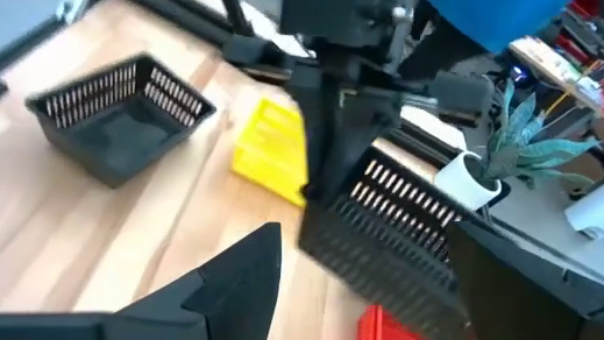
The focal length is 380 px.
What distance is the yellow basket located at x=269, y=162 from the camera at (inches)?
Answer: 17.8
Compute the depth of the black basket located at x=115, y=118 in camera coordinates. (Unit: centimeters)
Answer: 43.7
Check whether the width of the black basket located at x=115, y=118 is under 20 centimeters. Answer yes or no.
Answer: yes
